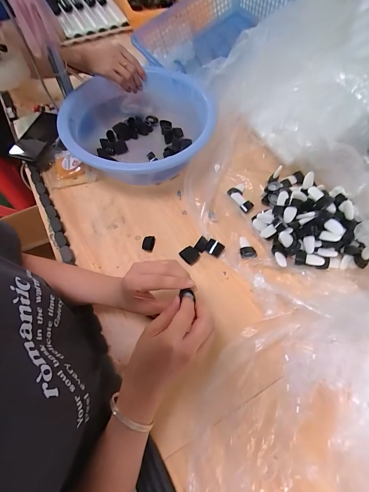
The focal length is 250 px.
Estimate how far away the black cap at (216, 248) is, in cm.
49.2
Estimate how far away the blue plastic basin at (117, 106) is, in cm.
56.4
